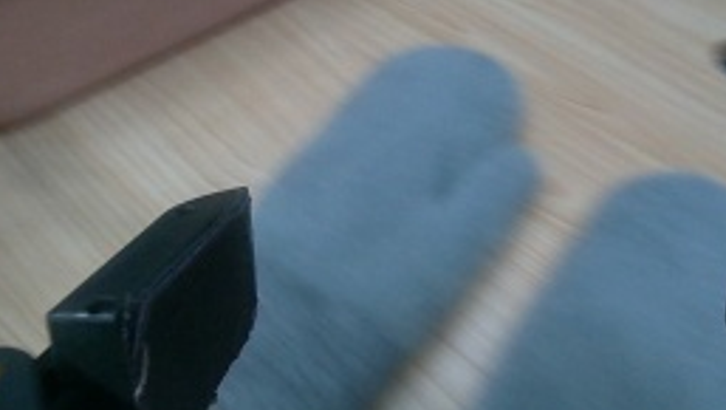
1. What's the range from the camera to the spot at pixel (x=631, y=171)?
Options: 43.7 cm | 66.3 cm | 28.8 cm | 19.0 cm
28.8 cm
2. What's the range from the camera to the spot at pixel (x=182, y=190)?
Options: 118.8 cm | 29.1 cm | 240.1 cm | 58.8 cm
29.1 cm
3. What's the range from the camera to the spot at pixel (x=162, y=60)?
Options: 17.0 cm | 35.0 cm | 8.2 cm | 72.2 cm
35.0 cm
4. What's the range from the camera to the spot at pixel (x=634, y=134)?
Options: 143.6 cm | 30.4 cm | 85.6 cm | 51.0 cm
30.4 cm
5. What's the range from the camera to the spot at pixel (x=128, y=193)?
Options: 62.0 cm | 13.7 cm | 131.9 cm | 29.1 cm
29.1 cm
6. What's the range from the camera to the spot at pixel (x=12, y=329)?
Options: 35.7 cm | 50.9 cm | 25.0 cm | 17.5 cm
25.0 cm
